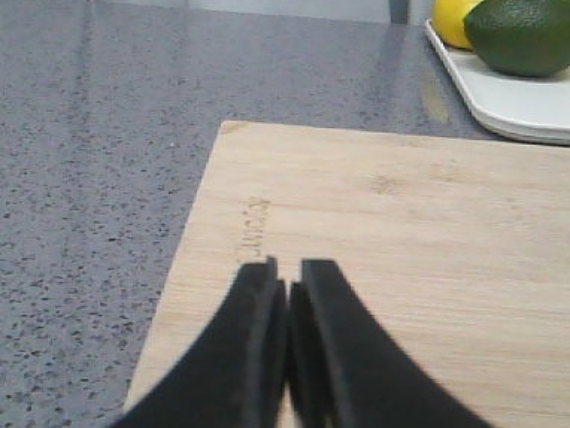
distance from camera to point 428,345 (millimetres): 233
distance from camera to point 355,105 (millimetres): 463
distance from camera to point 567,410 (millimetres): 213
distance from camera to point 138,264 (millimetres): 285
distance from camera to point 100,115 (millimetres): 418
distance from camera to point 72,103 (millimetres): 432
